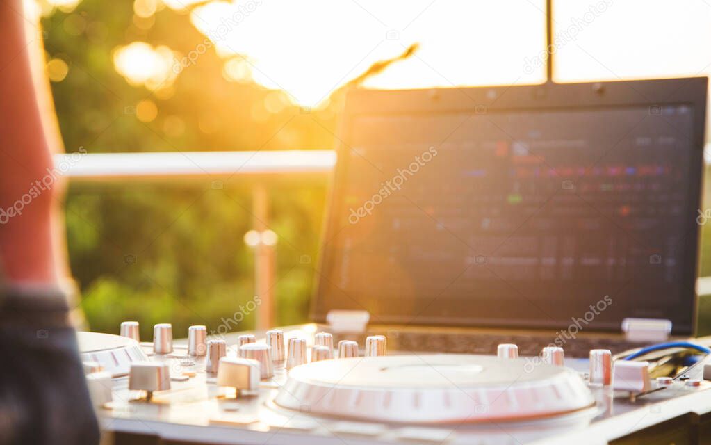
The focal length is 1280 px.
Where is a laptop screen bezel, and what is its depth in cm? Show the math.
Position in the image: (504, 105)
Endpoints: (333, 179), (703, 142)
Size in pixels = sqrt((703 - 333)**2 + (179 - 142)**2) = 372 px
Actual size ~ 32.6 cm
Distance from the camera = focal length * actual size / size in pixels = 1280 * 32.6 / 372 = 112.2 cm
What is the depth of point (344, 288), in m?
1.107
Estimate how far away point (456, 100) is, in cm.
114.9
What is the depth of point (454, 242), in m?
1.089
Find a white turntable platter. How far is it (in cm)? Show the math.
Position in the image: (434, 388)
Endpoints: (283, 388), (590, 393)
Size in pixels = sqrt((590 - 283)**2 + (393 - 388)**2) = 307 px
Actual size ~ 16.7 cm
Distance from the camera = focal length * actual size / size in pixels = 1280 * 16.7 / 307 = 69.6 cm
